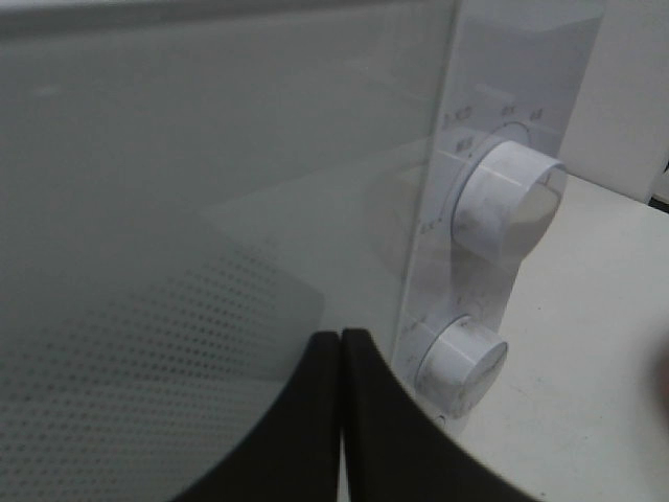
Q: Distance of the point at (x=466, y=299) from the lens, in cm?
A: 19.7 cm.
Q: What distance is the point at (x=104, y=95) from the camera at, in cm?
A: 7.4 cm.
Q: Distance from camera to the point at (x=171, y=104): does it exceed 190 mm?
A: No.
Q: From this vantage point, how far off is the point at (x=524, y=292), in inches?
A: 16.8 in.
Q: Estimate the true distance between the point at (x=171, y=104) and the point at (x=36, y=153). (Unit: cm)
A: 2.0 cm.
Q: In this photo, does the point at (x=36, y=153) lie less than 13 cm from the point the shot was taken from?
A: Yes.
